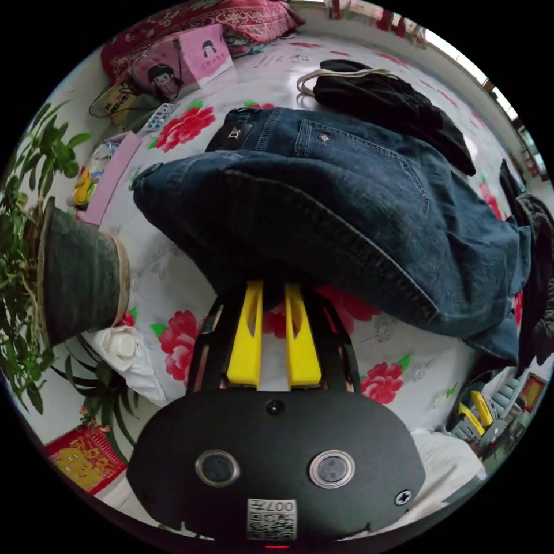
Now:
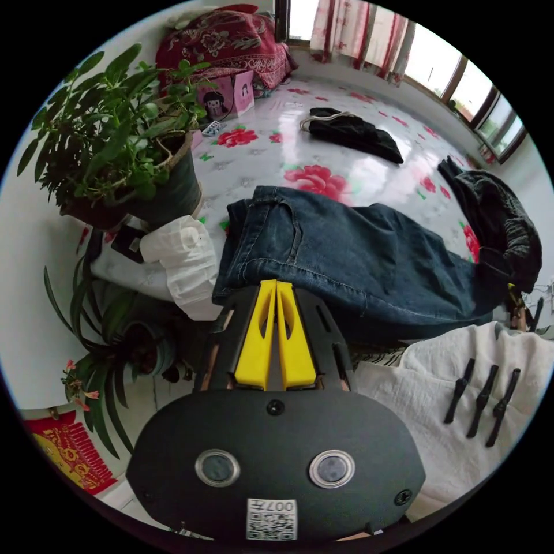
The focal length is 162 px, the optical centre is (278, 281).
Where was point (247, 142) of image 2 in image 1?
[195, 134]
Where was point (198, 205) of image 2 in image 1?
[121, 296]
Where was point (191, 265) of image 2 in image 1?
[139, 376]
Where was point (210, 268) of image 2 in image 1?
[156, 389]
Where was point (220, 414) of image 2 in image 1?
on the gripper
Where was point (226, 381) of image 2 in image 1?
on the gripper
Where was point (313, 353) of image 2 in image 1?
on the gripper
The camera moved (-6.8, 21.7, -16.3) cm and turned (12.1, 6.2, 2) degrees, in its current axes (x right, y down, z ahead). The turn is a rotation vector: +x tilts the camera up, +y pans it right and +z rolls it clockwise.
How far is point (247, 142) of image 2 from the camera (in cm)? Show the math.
Same point in image 1: (195, 134)
Lens distortion: too large to triangulate
Depth ≈ 36.2 cm
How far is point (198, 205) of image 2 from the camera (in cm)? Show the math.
Same point in image 1: (121, 296)
Lens distortion: too large to triangulate
Depth ≈ 29.1 cm
